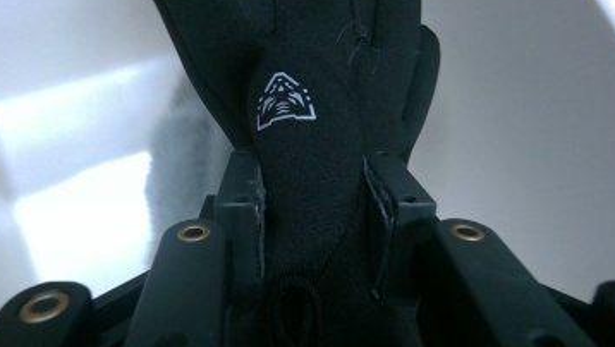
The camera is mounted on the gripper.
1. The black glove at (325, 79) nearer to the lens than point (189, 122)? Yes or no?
Yes.
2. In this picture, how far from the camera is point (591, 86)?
It's about 302 mm away.
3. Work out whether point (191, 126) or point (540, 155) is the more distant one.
Probably point (540, 155).
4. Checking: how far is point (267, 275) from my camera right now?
90 mm from the camera.
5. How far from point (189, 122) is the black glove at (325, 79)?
Close to 131 mm.
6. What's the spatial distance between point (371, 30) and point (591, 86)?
That's roughly 263 mm.
